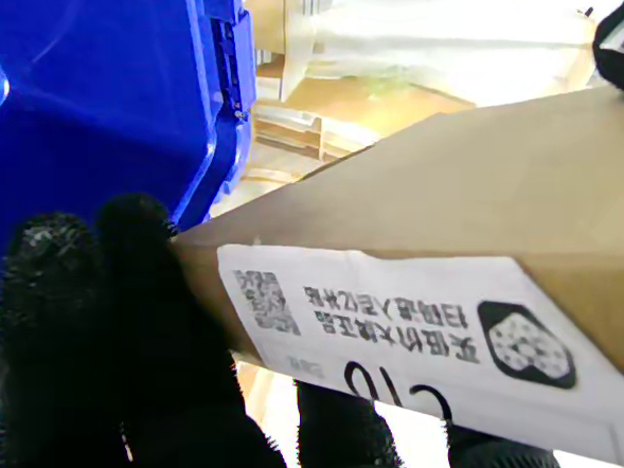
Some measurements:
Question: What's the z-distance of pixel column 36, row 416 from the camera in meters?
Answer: About 0.105m

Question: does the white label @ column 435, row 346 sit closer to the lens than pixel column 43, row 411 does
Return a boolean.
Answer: True

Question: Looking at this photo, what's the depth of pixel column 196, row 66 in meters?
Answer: About 0.300m

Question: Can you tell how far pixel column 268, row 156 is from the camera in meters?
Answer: About 0.921m

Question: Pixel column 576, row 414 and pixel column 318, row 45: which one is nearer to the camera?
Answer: Pixel column 576, row 414

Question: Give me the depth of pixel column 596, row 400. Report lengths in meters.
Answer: About 0.064m

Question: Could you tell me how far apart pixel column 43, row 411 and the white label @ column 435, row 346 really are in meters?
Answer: About 0.068m

